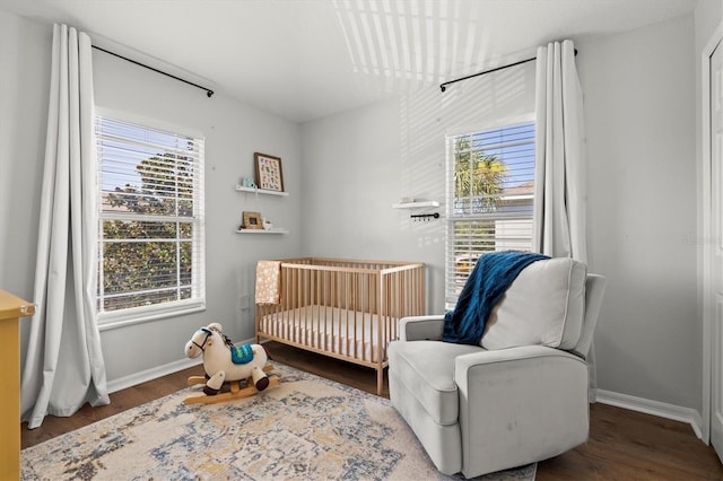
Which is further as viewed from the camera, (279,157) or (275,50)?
(279,157)

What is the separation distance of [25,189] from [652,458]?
3.69 metres

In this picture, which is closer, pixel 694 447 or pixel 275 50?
pixel 694 447

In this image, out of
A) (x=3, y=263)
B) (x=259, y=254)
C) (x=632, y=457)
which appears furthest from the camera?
(x=259, y=254)

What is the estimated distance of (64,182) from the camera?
2119 mm

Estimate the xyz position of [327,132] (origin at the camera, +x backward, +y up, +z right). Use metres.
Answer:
(-3.72, 1.14, -0.37)

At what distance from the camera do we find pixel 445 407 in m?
1.49

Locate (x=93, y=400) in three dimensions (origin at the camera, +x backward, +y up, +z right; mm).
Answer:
(-2250, -1024, -1718)

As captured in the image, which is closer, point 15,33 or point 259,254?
point 15,33

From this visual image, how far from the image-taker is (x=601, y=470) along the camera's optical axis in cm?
161

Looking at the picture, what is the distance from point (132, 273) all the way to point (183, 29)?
1738mm

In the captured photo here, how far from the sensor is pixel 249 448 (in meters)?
1.77

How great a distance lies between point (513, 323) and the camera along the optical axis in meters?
1.86

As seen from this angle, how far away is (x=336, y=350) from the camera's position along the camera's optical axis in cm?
266

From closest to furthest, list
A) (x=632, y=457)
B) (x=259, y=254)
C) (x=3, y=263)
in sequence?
(x=632, y=457)
(x=3, y=263)
(x=259, y=254)

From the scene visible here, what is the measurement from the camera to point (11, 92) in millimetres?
2035

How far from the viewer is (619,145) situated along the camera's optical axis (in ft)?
7.33

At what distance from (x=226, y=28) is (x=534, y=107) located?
2.13m

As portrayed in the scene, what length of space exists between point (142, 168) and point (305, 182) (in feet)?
5.32

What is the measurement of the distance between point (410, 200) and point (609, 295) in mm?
1559

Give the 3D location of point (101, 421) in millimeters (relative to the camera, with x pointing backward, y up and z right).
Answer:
(-2025, -1045, -1501)

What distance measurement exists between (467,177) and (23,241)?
3.04m

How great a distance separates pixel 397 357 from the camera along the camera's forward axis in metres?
1.99
